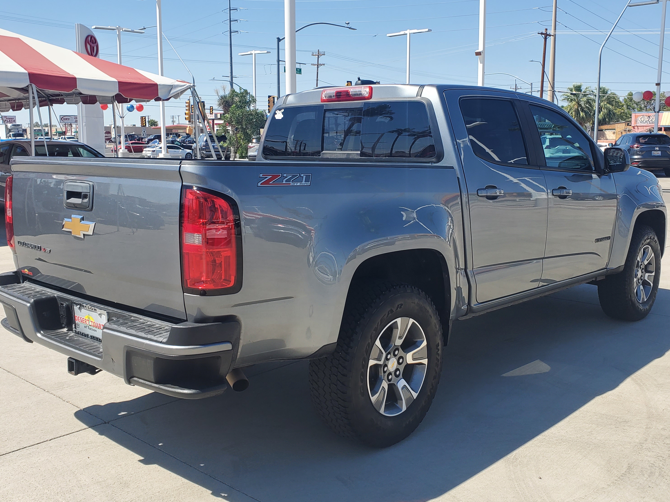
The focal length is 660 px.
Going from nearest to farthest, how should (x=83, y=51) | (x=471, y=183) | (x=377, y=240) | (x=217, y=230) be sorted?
(x=217, y=230), (x=377, y=240), (x=471, y=183), (x=83, y=51)

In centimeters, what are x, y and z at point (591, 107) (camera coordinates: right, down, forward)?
(2949, -1653, 7427)

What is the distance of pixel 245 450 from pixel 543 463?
1.54 m

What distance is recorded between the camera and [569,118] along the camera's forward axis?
209 inches

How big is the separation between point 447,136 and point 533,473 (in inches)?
76.7

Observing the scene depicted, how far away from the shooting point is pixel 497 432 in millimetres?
3741

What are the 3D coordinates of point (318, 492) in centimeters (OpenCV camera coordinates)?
(-8, 113, 314)

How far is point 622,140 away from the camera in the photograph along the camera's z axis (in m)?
25.9

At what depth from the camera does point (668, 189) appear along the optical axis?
19512mm

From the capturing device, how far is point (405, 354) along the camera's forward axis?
3.59 meters

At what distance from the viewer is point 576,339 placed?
5437mm

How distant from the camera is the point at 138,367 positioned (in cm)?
284

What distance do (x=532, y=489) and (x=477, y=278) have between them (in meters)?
1.31

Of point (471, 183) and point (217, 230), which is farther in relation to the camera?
point (471, 183)

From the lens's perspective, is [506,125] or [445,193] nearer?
[445,193]

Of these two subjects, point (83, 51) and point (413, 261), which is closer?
point (413, 261)

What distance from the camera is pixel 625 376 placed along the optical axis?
459cm

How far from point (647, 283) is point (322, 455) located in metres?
3.99

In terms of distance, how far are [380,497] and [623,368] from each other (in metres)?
2.53

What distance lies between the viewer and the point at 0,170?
13.5 metres

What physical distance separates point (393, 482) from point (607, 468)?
1082mm

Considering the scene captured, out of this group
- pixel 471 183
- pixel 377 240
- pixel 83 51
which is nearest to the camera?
pixel 377 240

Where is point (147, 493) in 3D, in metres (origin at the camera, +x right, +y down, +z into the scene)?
(-0.87, 1.13, 3.12)
